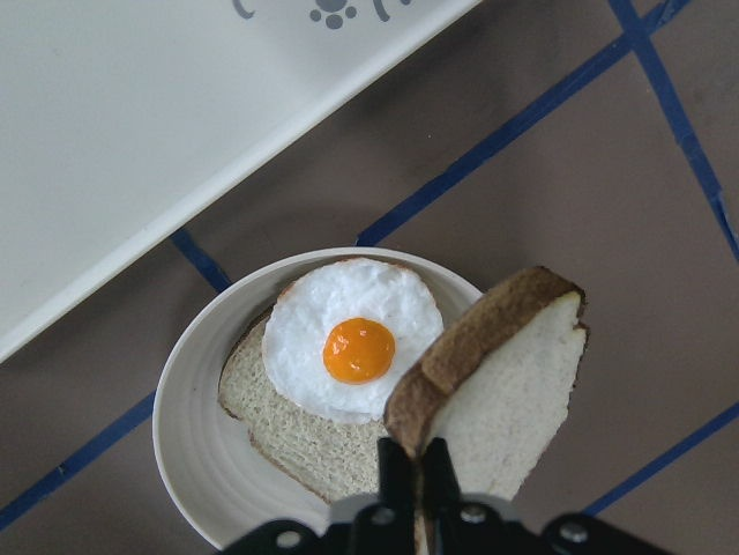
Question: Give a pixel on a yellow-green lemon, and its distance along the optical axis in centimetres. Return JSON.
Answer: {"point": null, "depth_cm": null}

Question: Tell me how far it is between the bread at (x=497, y=383) and point (x=232, y=54). (in centimetres) Return JSON.
Answer: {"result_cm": 18.7}

Question: What distance separates point (x=65, y=341) from the camera (centimetres)? Return JSON.
Answer: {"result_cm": 27.5}

Question: How far away does the fried egg sit from the point where this was shot (centimetres)? Return JSON.
Answer: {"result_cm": 26.1}

Question: distance point (x=532, y=238) and the plate at (x=186, y=429)
(in centimetres) Return JSON.
Answer: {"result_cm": 21.0}

Question: Please tell me the depth of the lighter slice at (x=278, y=405) as seen from the camera. (in centimetres) Return JSON.
Answer: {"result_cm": 27.9}

